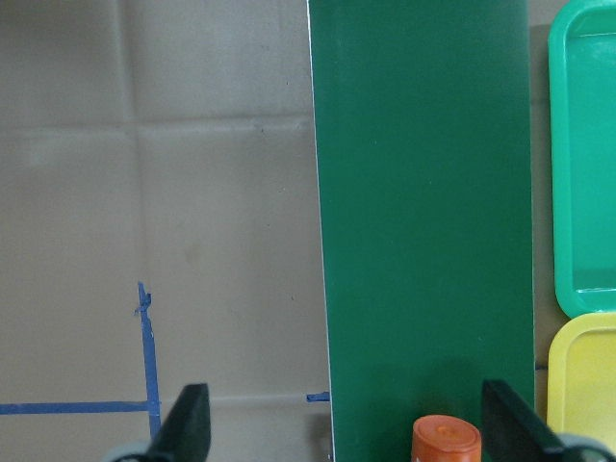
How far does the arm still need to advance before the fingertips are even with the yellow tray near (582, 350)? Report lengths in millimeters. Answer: Around 223 mm forward.
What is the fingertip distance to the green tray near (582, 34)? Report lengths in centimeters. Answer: Something like 36.6 cm.
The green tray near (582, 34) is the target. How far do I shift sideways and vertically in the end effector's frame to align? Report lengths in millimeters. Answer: The in-plane displacement from the gripper axis to the green tray near (582, 34) amounts to 211 mm to the right and 201 mm up.
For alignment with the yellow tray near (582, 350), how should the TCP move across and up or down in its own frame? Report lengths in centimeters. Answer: Move the gripper 22.7 cm to the right and 6.8 cm down.
